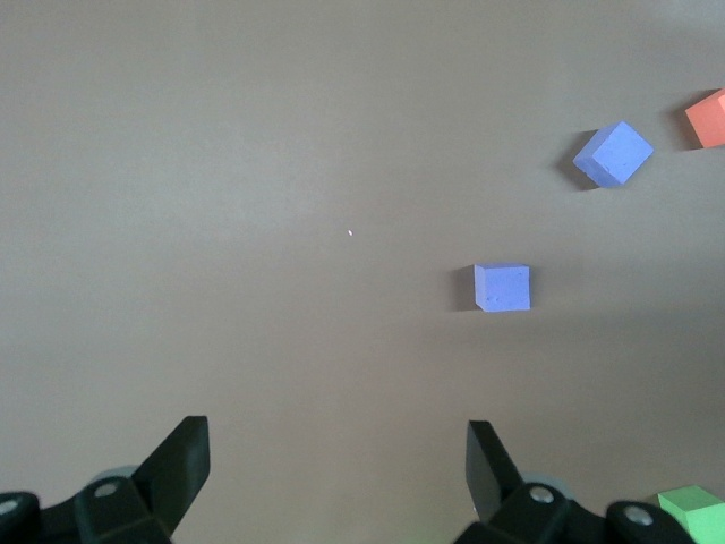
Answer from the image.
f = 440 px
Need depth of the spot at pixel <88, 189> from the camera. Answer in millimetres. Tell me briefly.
The spot at pixel <88, 189> appears at a camera distance of 644 millimetres.

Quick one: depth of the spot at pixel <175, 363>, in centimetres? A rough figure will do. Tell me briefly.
From where the picture was taken, the spot at pixel <175, 363> is about 67 centimetres away.

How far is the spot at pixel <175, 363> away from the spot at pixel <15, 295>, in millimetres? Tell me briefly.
Going straight from the spot at pixel <175, 363> to the spot at pixel <15, 295> covers 264 millimetres.

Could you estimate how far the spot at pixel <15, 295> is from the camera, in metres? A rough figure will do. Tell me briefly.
From the lens, the spot at pixel <15, 295> is about 0.66 metres away.

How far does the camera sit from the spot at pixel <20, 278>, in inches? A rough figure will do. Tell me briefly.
The z-distance from the camera to the spot at pixel <20, 278> is 26 inches.

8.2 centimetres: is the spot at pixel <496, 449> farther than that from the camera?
yes

